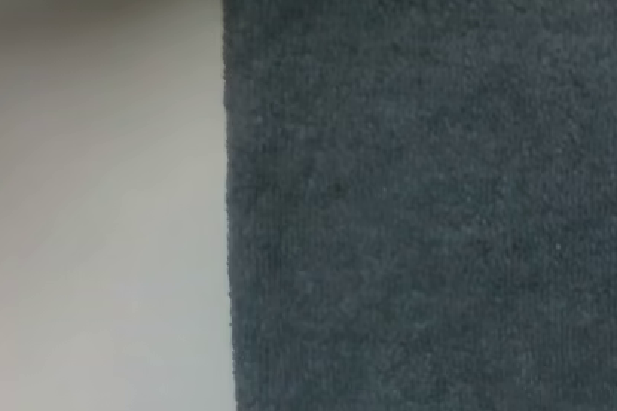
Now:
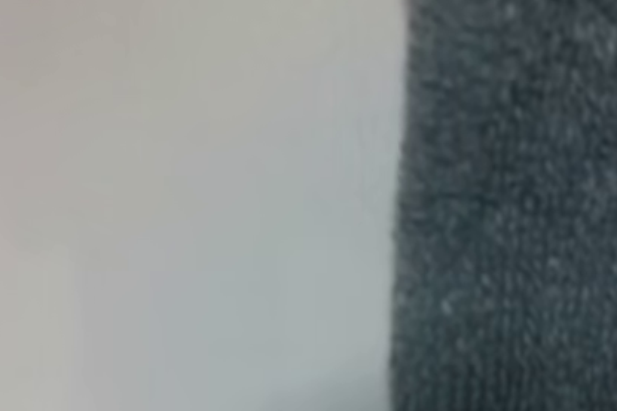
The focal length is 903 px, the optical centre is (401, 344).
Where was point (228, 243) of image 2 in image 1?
[155, 223]
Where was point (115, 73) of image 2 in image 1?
[108, 156]
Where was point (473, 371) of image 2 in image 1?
[263, 269]
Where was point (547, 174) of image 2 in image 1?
[285, 183]
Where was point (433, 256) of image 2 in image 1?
[242, 221]
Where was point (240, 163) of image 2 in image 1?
[160, 188]
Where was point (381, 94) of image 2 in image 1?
[217, 157]
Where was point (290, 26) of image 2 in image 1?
[180, 133]
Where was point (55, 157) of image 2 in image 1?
[82, 191]
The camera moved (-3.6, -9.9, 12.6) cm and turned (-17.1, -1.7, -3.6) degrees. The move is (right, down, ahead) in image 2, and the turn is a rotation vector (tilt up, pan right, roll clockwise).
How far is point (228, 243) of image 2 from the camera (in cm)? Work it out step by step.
Match in image 1: (155, 223)
Lens distortion: small
Corrected for the turn = (155, 223) rotated by (17.1, 1.7, 3.6) degrees = (180, -86)
Parallax in y = -86 - 243 = -329 px
Pixels from centre = -86 - 344 = -430 px
Depth = (focal length * move down - pixels from centre * move ahead) / parallax = (903 * (-9.9) - (-430) * 12.6) / (-329) = (-8939.7 - (-5418)) / (-329) = -3521.7 / (-329) = 10.7 cm
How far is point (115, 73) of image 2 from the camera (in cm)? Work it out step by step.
Match in image 1: (108, 156)
Lens distortion: small
Corrected for the turn = (108, 156) rotated by (17.1, 1.7, 3.6) degrees = (127, -170)
Parallax in y = -170 - 73 = -243 px
Pixels from centre = -170 - 344 = -514 px
Depth = (focal length * move down - pixels from centre * move ahead) / parallax = (903 * (-9.9) - (-514) * 12.6) / (-243) = (-8939.7 - (-6476.4)) / (-243) = -2463.3 / (-243) = 10.1 cm
